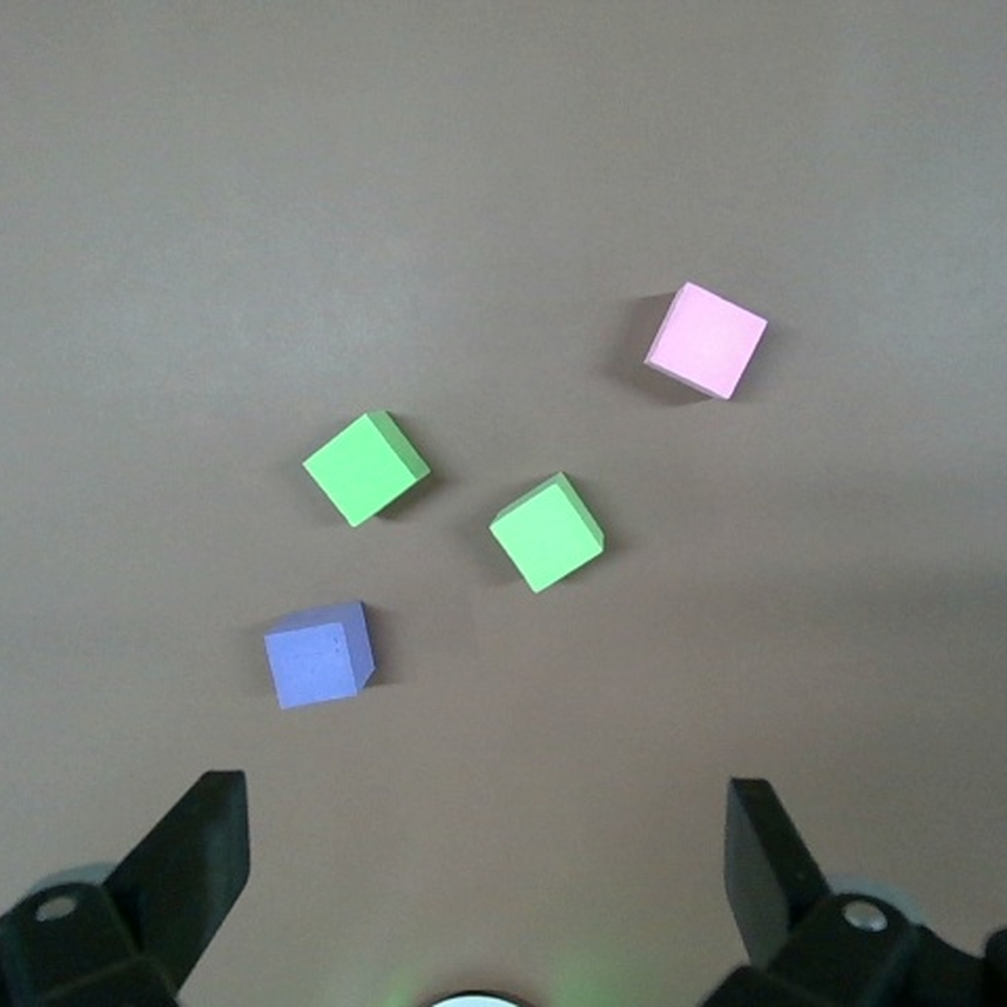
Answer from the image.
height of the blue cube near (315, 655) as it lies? 2.3 inches
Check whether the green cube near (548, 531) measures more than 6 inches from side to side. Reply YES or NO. NO
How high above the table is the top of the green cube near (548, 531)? 2.4 inches
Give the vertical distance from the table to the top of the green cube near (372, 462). 2.3 inches
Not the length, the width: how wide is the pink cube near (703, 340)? 2.6 inches
